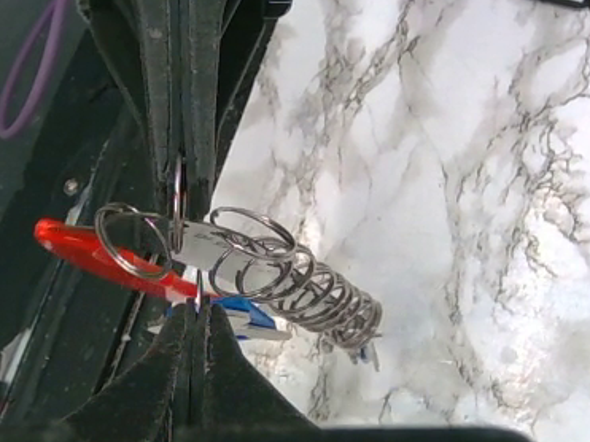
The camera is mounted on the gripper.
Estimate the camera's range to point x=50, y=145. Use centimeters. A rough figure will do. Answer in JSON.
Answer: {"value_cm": 46}
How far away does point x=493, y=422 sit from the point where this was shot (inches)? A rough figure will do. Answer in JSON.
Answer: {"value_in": 14}
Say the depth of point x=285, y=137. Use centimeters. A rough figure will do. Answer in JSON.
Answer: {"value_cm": 43}
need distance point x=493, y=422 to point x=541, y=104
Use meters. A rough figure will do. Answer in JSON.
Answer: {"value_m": 0.20}
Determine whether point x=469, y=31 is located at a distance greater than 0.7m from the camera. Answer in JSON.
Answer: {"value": false}
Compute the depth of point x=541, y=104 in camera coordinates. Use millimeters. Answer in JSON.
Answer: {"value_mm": 407}
